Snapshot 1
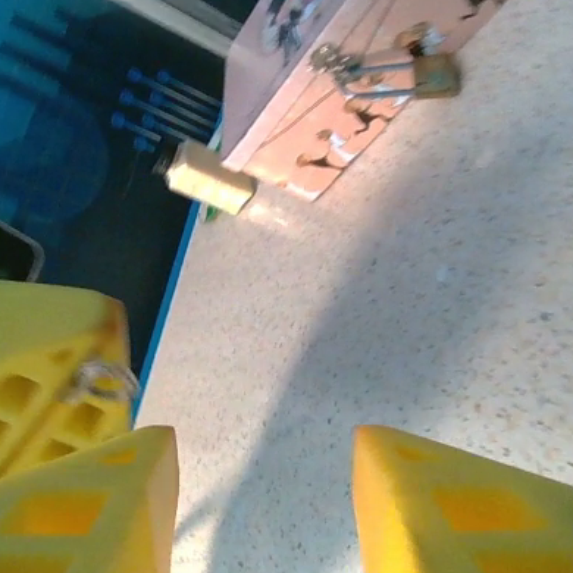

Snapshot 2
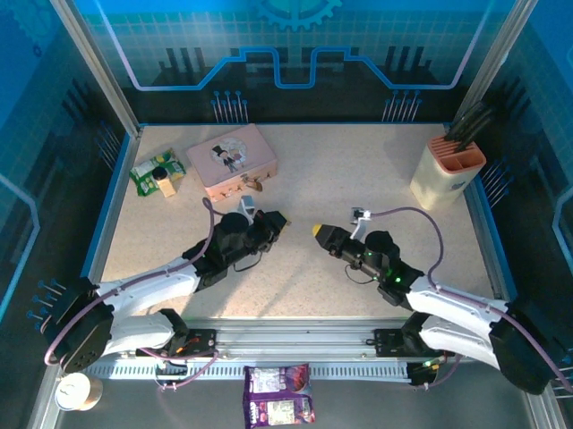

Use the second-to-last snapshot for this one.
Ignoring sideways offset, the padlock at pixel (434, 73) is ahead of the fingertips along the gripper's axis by 30 centimeters.
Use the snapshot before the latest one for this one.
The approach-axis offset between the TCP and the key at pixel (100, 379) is 5 centimeters.
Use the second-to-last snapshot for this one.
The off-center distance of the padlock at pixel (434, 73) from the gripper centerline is 11 centimeters right.
